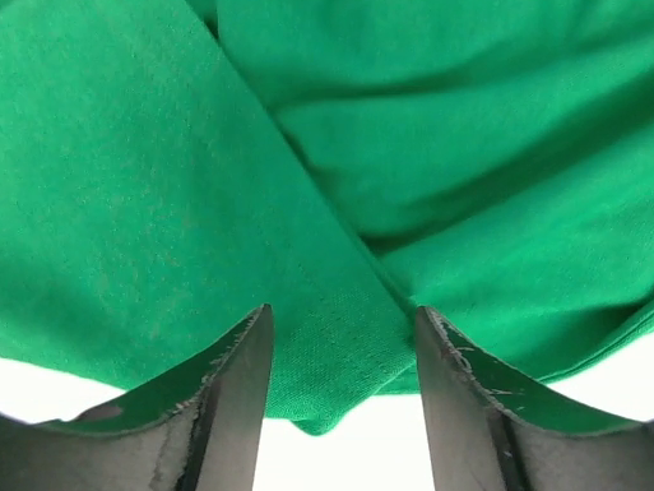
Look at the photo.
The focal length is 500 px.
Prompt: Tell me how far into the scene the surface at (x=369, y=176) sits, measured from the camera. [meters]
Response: 0.164

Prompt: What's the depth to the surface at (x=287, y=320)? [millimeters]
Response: 167

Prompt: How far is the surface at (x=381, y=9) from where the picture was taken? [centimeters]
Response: 15.0

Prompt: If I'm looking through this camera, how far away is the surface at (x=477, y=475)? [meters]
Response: 0.080

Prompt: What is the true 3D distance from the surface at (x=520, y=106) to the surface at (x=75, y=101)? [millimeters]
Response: 139

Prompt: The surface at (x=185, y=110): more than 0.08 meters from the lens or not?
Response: yes

